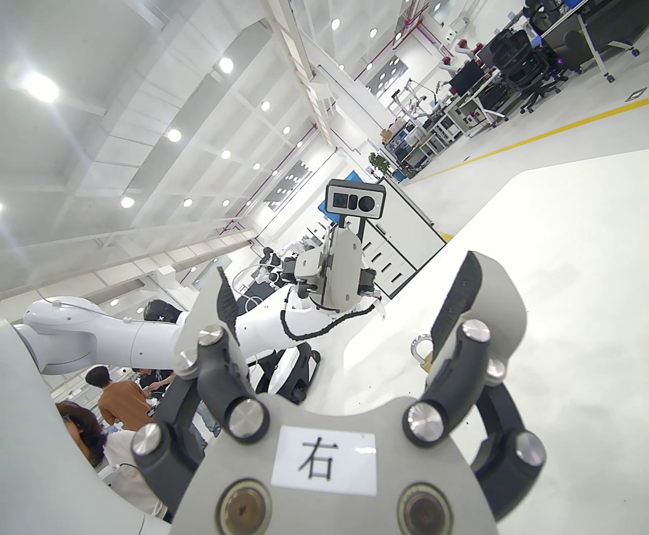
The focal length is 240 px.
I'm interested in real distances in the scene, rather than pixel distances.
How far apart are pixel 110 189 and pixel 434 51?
24.473 ft

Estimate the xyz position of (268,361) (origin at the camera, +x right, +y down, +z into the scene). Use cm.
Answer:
(-55.1, 104.8, 232.4)

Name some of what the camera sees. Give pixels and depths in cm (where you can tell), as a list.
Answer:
- small padlock [422,353]
- white worktop [572,263]: 27.6 cm

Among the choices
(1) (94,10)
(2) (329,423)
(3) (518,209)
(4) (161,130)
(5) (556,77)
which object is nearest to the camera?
(2) (329,423)

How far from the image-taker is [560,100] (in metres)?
2.655

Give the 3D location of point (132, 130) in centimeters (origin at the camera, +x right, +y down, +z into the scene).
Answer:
(-280.7, -178.5, 333.0)

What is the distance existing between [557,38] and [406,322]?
4194mm

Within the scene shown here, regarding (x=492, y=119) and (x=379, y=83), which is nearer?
(x=492, y=119)

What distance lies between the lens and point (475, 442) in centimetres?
23.5

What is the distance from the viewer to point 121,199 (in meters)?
4.250

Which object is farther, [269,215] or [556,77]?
[269,215]

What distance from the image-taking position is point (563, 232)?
0.318 metres

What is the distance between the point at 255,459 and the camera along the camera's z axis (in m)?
0.055

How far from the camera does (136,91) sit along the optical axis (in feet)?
9.640

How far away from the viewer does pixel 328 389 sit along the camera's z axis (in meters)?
1.947

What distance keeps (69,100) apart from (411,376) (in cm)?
416.5

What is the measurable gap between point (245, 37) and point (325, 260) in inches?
210.22

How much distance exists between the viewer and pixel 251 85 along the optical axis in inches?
188.07
